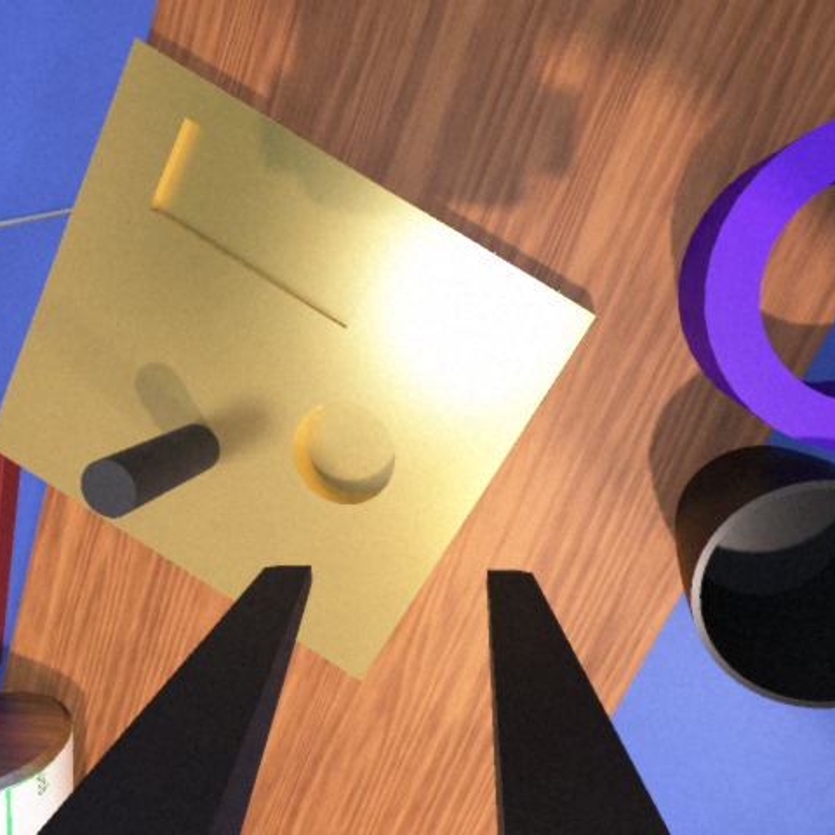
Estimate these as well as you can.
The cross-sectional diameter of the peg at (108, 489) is 2.3 cm.
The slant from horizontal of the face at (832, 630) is 84°.
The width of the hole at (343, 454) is 4.7 cm.
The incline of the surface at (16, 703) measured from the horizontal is 90°.
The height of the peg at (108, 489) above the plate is 5.9 cm.
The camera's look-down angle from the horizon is 72°.
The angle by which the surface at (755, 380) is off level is 0°.
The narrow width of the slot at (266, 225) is 4.0 cm.
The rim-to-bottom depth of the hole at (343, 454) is 1.5 cm.
